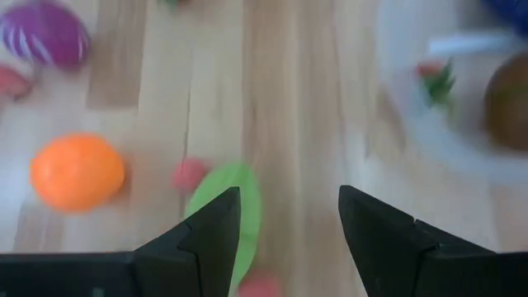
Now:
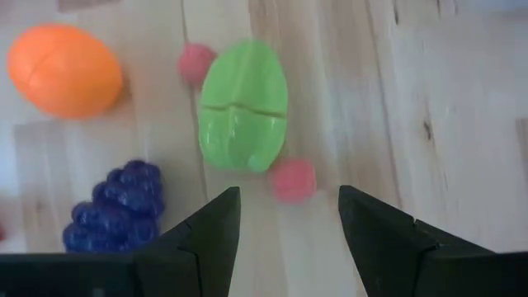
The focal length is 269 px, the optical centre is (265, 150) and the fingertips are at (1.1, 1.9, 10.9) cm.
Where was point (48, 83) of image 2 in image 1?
[59, 186]
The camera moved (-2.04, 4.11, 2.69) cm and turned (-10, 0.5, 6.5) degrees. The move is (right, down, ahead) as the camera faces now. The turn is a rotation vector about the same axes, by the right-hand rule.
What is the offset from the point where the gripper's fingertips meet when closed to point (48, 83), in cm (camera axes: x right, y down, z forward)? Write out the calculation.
Match in image 1: (59, 186)
Lens distortion: small
With the camera's turn undone = (59, 186) rotated by (10, -0.5, -6.5) degrees = (61, 162)
Parallax in y = 162 − 83 = 79 px
Pixels from centre = 162 − 150 = 12 px
Depth = (focal length × move down − pixels from centre × move ahead) ÷ parallax = (269 × 4.11 − 12 × 2.69) ÷ 79 = (1105.59 − 32.28) ÷ 79 = 1073.31 ÷ 79 = 13.6 cm
Right of the camera ≈ -11.1 cm
Down from the camera ≈ -3.5 cm
Offset = (right, down, depth) − fingertips = (-11.1, -3.5, 13.6) − (1.1, 1.9, 10.9) = (-12.2, -5.4, 2.7) cm
Would the fingertips close on that exact spot? no
